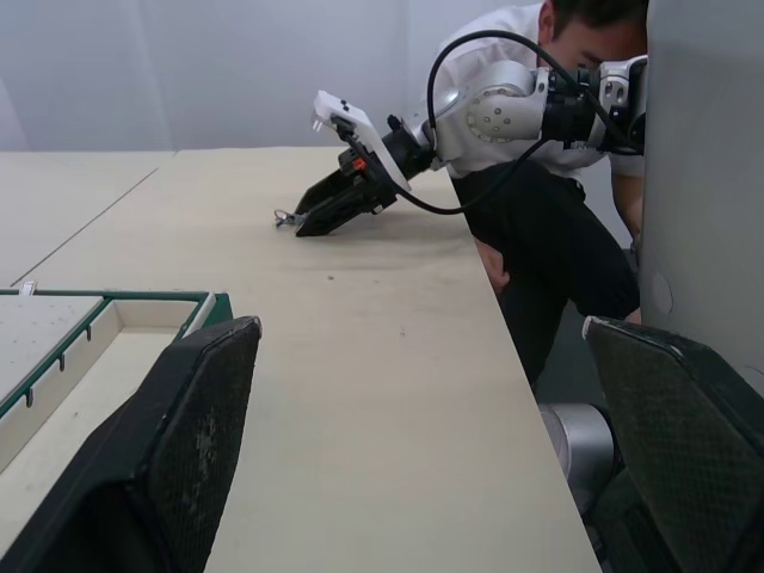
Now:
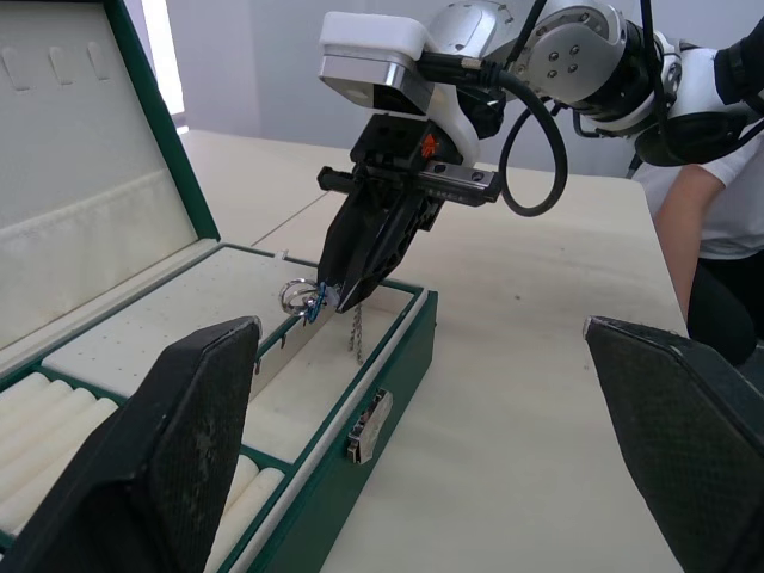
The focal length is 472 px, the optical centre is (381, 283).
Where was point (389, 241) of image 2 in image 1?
moved
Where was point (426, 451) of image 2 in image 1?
[246, 470]
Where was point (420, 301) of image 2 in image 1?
[208, 305]
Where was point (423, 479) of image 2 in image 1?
[244, 502]
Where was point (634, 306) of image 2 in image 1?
[441, 264]
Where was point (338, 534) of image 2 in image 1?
out of view
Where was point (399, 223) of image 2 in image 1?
moved
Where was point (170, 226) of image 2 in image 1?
out of view
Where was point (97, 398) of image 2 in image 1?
out of view
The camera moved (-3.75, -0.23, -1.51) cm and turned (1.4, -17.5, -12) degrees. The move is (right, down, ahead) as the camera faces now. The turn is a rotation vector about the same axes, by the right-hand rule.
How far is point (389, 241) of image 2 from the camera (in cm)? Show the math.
In image 1: it moved, so can't triangulate
Depth ≈ 23.3 cm
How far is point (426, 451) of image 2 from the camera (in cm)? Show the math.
In image 1: (246, 470)
Lens distortion: small
With the camera's turn undone = (246, 470) rotated by (-1.4, 17.5, 12) degrees = (357, 457)
Shift in x = 357 − 426 = -69 px
Pixels from centre = 357 − 381 = -24 px
Depth = (focal length × move right − pixels from centre × move ahead) ÷ shift = (472 × (-3.75) − (-24) × (-1.51)) ÷ (-69) = (-1770 − 36.24) ÷ (-69) = -1806.24 ÷ (-69) = 26.2 cm
